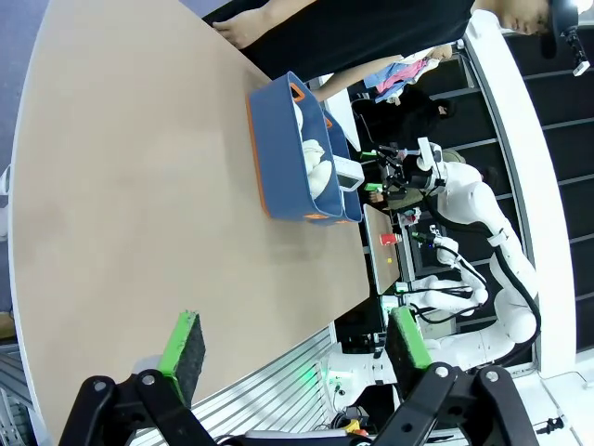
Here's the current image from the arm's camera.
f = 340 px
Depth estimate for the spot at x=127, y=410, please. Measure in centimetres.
8 centimetres
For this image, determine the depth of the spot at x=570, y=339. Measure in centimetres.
315 centimetres
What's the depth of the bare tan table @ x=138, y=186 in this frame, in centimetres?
36 centimetres
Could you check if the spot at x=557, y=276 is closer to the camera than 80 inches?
no
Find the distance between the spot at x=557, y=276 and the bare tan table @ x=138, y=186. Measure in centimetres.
469 centimetres
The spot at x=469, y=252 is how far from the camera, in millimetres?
4123 millimetres
